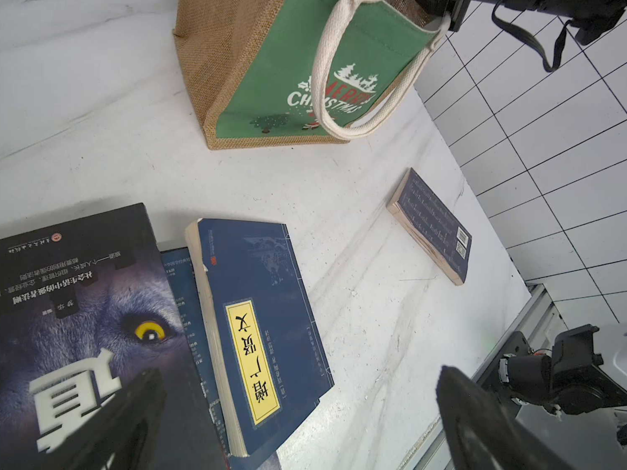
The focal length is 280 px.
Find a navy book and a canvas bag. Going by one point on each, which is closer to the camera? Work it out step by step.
Navy book: at (424, 215), depth ≈ 50.2 cm
Canvas bag: at (279, 38), depth ≈ 24.3 cm
Compare the depths: 24.3 < 50.2
Closer to the camera: canvas bag
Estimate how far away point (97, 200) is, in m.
0.272
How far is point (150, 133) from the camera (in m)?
0.323
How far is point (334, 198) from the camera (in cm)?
43.1
